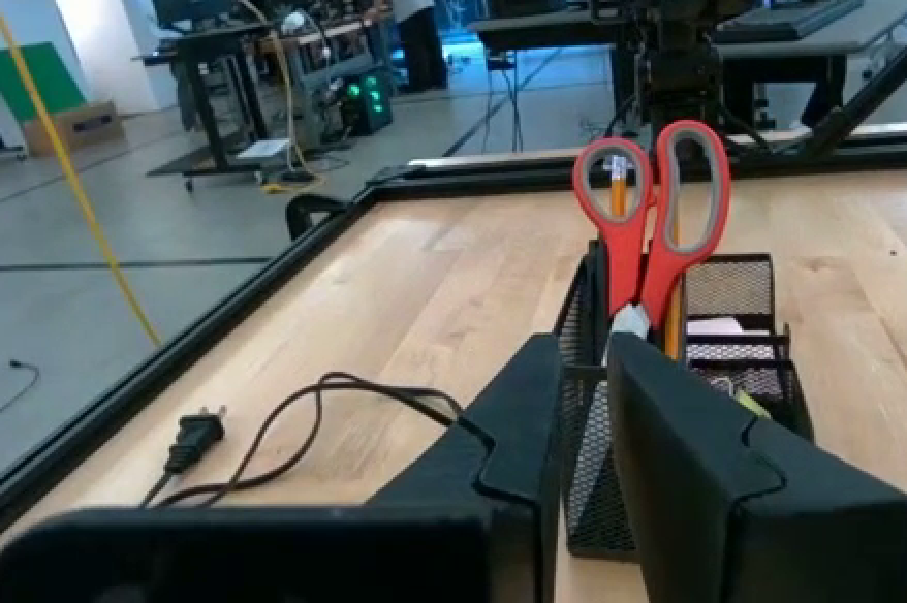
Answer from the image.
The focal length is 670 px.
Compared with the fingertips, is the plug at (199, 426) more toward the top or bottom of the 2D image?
Bottom.
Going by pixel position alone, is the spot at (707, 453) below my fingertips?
Yes.
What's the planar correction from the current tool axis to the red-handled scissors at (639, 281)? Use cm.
Right 4.9 cm; down 7.2 cm.
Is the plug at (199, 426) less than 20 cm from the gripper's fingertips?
No.
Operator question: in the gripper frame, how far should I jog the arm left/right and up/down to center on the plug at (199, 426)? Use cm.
Left 20.6 cm; down 19.5 cm.
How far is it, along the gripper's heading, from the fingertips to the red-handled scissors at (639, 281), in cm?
19.5 cm.
